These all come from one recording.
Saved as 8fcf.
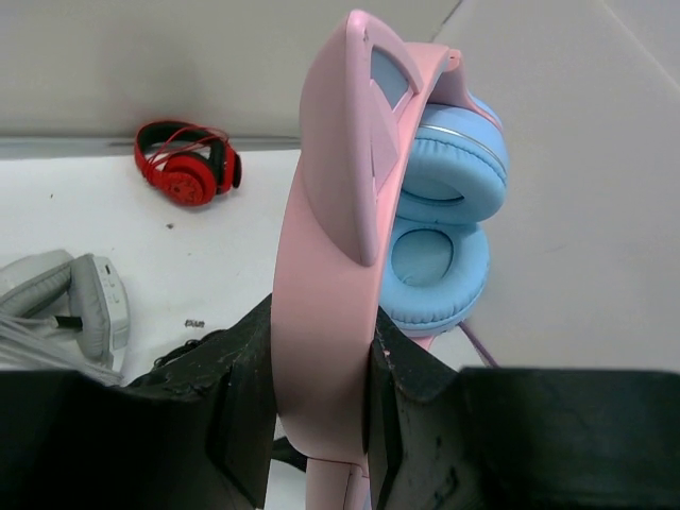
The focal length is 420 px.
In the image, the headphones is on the left.
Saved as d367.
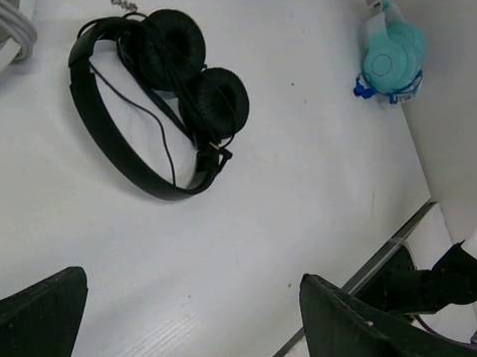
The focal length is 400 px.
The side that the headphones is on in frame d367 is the left.
